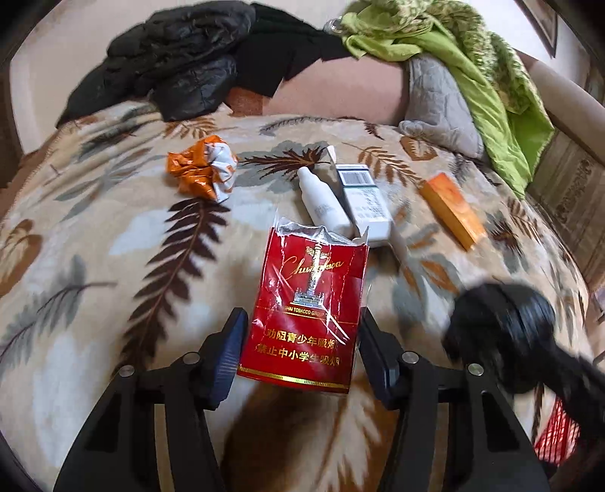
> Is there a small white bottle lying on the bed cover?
Yes, there is.
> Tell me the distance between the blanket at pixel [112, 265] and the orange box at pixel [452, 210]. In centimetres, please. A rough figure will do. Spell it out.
thirty-five centimetres
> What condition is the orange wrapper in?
It is crumpled into a ball.
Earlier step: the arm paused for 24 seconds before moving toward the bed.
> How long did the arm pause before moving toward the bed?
24 seconds
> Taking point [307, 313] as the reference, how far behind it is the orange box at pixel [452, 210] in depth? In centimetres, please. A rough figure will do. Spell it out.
thirteen centimetres
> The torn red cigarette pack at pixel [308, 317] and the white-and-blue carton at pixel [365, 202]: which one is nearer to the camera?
the torn red cigarette pack
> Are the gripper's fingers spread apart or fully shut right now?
The gripper is partly open, with its fingers apart on either side of a pack.
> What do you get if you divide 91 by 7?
Dividing 91 by 7 gives 13.
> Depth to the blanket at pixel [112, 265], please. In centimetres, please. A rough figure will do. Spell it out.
fourteen centimetres
